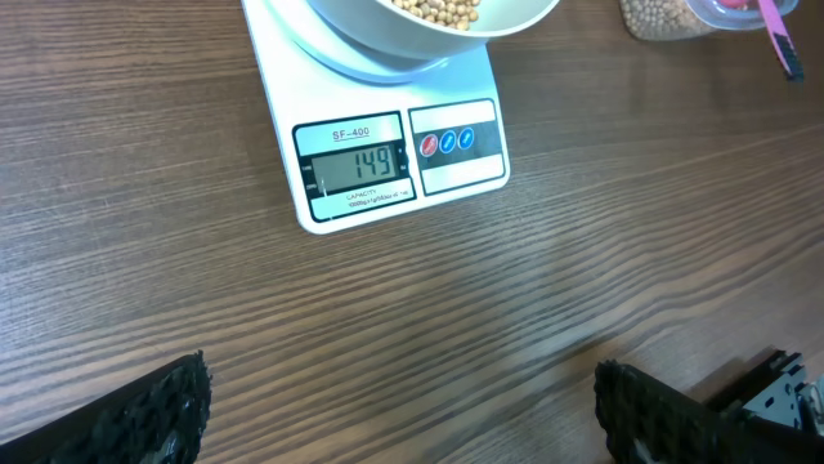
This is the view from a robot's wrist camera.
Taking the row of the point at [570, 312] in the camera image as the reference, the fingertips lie below it.
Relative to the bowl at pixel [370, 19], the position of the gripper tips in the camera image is lower.
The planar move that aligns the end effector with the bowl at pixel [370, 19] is 19mm left and 76mm up.
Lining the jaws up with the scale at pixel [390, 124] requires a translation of 14mm left and 20mm up.
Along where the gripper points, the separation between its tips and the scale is 186mm.
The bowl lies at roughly 184mm from the camera.
